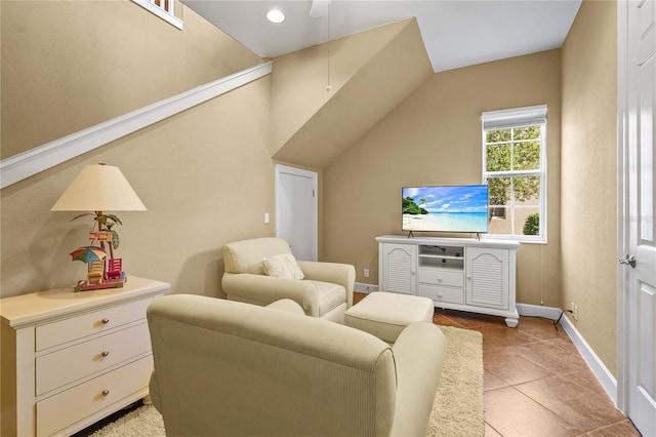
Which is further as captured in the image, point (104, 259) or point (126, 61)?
point (126, 61)

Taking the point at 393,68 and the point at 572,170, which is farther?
the point at 393,68

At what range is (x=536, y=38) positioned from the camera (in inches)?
123

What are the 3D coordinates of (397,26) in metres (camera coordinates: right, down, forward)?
(0.67, -1.87, 2.88)

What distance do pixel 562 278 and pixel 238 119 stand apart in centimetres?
390

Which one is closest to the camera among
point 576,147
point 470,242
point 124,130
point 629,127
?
point 629,127

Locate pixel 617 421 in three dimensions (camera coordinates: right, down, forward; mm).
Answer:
(1697, 1186, 1729)

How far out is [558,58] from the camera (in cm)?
331

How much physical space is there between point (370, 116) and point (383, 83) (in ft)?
1.79

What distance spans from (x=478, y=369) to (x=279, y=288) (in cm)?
165

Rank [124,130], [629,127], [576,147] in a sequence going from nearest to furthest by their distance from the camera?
[629,127] < [124,130] < [576,147]

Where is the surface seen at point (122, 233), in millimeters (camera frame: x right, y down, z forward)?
(-1480, 107, 2125)

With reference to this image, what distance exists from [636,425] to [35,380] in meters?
3.15

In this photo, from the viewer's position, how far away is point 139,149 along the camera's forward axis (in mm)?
2225

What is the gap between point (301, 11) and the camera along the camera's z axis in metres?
2.70

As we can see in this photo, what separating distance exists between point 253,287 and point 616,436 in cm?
245

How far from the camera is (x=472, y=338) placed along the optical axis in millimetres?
2803

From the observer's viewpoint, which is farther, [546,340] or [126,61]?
[546,340]

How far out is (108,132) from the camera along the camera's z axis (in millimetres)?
2023

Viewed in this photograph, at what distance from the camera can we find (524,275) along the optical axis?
3.49 m

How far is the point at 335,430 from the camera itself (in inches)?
29.8

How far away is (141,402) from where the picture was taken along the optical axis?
1875mm

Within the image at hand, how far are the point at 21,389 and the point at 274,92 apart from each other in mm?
3260
